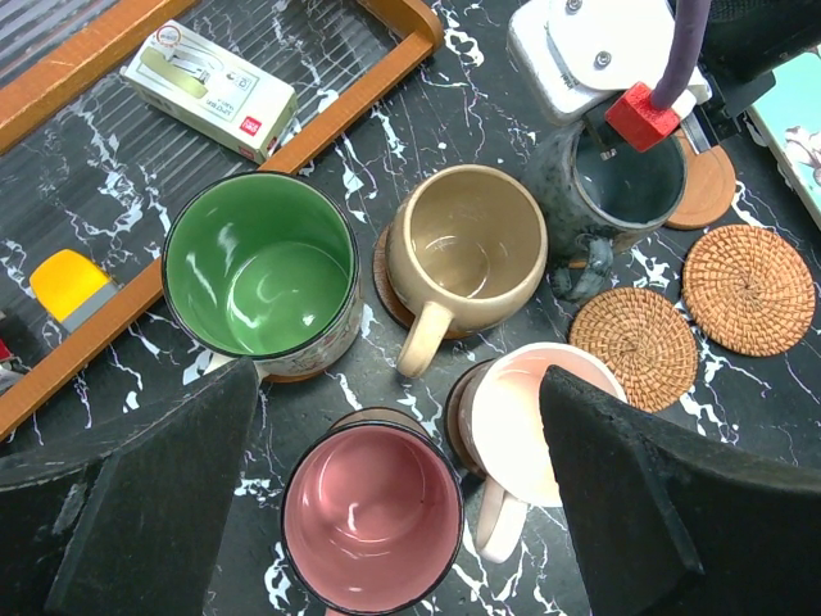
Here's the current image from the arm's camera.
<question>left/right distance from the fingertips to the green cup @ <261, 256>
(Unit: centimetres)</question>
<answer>9.9 centimetres to the left</answer>
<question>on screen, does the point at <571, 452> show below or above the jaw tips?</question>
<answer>Below</answer>
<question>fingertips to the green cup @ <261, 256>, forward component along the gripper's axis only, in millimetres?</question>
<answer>178 millimetres</answer>
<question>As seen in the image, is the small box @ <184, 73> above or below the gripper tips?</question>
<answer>Above</answer>
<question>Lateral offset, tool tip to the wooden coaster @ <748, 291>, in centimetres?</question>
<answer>27.3 centimetres to the right</answer>
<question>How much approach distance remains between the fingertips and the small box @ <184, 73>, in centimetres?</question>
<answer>28.2 centimetres</answer>
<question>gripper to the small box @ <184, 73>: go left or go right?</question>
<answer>Left</answer>
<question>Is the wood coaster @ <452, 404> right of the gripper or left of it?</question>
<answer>Right</answer>
